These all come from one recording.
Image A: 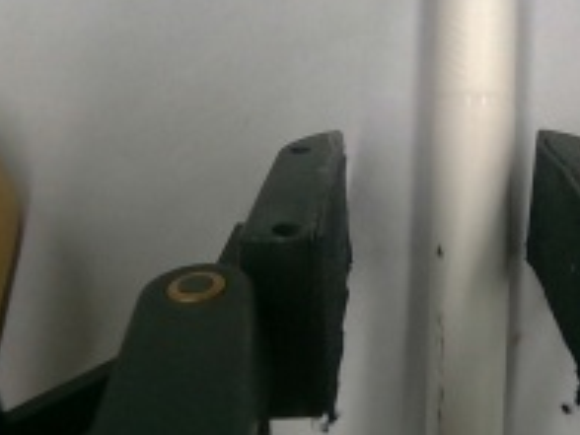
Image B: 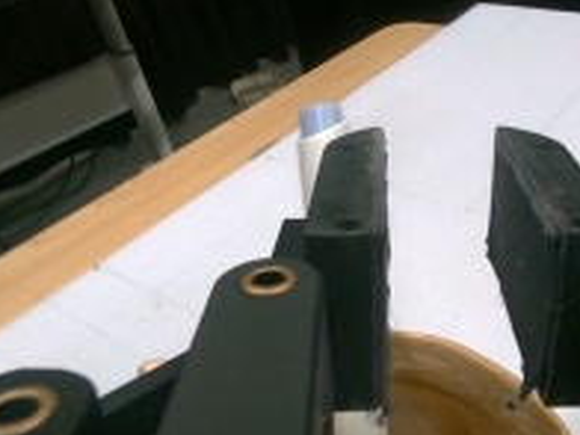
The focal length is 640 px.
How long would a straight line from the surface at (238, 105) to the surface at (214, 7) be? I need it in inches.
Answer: Approximately 12 inches.
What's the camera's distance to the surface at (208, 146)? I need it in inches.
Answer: Approximately 19 inches.
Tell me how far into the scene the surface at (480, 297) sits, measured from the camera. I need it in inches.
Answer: Approximately 10 inches.
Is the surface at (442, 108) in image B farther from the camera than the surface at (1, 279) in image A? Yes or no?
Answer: Yes.
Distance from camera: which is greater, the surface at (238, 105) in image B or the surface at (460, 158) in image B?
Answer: The surface at (238, 105) in image B.
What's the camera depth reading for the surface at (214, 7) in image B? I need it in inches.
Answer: Approximately 84 inches.
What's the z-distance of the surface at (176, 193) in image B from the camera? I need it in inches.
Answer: Approximately 17 inches.
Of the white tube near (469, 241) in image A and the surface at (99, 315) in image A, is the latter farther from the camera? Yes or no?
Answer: Yes.
